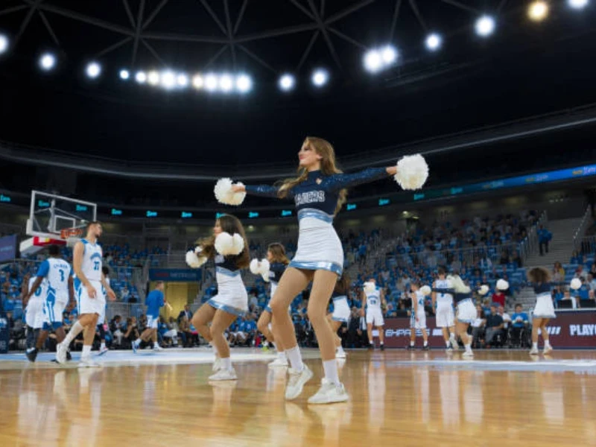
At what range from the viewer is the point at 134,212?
123 ft

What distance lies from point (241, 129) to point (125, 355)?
24369 millimetres

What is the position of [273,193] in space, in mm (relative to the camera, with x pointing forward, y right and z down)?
(5018, -227, -274)

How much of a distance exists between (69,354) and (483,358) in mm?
7898

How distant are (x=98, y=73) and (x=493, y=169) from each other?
75.2ft

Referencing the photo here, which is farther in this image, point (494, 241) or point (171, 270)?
point (171, 270)

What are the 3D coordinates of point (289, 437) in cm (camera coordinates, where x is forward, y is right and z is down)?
(257, -4, 99)

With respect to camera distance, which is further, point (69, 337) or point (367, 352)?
point (367, 352)

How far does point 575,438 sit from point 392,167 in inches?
94.3

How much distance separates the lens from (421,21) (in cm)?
2725

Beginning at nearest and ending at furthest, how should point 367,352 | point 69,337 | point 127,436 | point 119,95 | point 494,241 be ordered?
point 127,436, point 69,337, point 367,352, point 494,241, point 119,95

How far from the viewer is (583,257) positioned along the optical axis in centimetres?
2365

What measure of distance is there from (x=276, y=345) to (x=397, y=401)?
5991 mm

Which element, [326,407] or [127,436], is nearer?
[127,436]

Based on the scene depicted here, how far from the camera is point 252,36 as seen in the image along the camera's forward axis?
99.6ft

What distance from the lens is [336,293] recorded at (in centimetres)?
1205

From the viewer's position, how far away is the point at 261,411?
3580 millimetres

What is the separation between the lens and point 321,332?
4.28 metres

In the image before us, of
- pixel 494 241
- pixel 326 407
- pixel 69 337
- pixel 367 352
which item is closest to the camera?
pixel 326 407

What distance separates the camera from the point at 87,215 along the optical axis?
27.9 meters

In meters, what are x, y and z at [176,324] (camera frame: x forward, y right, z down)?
(27.11, -5.95, 4.96)

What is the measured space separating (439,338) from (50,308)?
13.7m

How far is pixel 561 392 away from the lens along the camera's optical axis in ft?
15.0
